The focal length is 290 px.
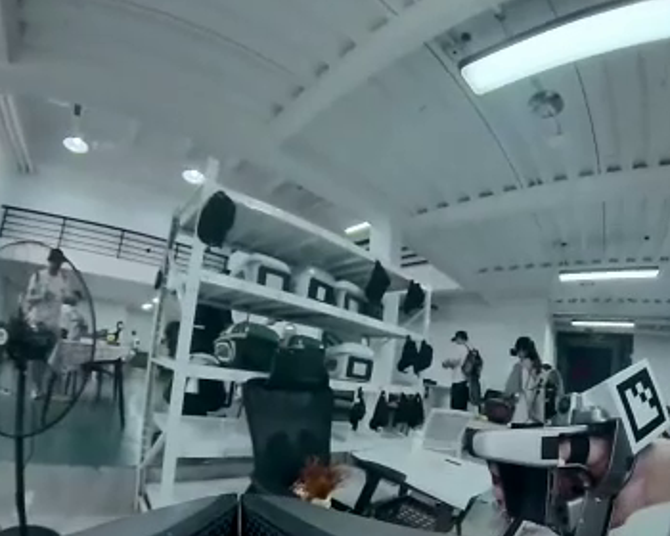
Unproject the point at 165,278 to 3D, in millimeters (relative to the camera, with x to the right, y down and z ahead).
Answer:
(-1009, 23, 1571)

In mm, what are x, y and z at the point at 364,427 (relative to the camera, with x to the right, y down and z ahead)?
(256, 1064, 1832)

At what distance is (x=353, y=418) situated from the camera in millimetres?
1688

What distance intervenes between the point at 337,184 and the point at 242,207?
1.479 metres

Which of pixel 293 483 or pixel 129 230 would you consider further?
pixel 129 230

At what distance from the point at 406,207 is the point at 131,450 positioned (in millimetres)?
3567

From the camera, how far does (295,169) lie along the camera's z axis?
249.9 centimetres

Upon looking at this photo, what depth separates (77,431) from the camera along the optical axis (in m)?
1.414

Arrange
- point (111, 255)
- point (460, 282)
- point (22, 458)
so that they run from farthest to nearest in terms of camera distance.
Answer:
1. point (111, 255)
2. point (460, 282)
3. point (22, 458)

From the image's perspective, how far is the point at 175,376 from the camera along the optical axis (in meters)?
1.007

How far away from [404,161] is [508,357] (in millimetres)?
4014

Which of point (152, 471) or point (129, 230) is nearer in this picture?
point (152, 471)

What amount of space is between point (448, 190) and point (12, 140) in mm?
8048

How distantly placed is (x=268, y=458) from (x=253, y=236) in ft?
4.340

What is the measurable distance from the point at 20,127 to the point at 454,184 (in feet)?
24.895

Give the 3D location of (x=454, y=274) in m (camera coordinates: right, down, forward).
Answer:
(1.746, 0.051, 4.422)

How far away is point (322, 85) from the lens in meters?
1.914

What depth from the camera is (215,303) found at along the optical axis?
73.73 inches

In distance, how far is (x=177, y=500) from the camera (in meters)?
1.126

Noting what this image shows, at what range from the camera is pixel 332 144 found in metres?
2.581

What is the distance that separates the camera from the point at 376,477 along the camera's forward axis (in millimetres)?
1104

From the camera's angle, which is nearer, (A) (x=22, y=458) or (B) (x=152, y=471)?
(A) (x=22, y=458)

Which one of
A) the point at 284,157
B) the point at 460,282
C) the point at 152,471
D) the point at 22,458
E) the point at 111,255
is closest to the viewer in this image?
the point at 22,458
